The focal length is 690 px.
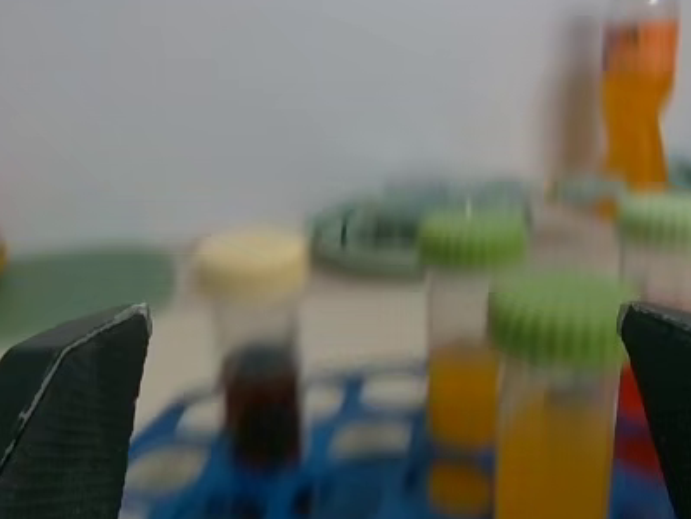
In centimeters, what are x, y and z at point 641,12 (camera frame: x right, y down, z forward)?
(25.4, -21.2, 59.5)

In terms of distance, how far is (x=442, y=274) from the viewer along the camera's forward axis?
0.21 metres

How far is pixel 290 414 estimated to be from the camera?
21.6cm

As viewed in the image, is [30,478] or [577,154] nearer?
[30,478]

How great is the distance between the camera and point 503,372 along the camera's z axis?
0.510 ft

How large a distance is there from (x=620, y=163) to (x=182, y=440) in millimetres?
530

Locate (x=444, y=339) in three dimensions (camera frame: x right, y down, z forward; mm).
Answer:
(31, 26, 220)

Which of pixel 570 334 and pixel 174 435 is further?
pixel 174 435

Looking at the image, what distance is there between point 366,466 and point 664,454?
140 mm

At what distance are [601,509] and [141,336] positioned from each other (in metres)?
0.12

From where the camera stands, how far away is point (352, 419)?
0.811 feet

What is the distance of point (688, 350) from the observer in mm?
85

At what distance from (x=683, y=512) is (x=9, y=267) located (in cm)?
58.2

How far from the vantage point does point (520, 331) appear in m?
0.15

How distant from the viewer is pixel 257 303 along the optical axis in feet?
0.63

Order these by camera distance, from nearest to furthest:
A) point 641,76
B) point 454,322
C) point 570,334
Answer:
point 570,334, point 454,322, point 641,76

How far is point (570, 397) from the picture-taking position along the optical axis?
0.15 metres

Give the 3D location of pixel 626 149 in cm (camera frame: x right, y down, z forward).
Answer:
(25.5, -10.0, 63.1)

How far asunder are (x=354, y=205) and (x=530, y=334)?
1.572 feet

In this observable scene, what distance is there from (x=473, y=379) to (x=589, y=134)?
546 millimetres

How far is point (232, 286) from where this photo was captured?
0.19 m

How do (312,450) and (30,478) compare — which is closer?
(30,478)

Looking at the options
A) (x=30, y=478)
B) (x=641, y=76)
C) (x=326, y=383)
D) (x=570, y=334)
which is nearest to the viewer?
(x=30, y=478)
